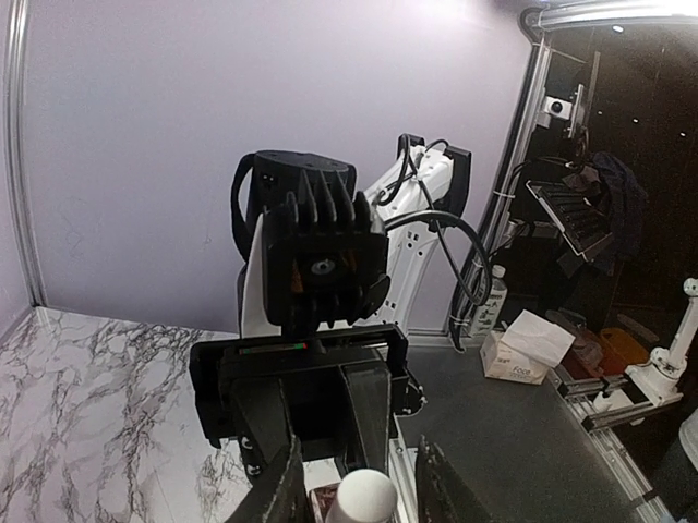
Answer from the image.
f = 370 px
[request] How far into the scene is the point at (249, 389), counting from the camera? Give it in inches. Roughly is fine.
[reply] 5 inches
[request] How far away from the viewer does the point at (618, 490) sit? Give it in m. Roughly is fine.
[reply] 0.48 metres
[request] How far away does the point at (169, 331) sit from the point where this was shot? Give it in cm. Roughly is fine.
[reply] 68 centimetres
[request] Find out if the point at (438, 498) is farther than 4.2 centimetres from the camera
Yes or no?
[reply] Yes
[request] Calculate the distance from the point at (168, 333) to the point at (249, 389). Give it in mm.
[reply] 641 millimetres
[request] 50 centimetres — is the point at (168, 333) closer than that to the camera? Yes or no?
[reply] No
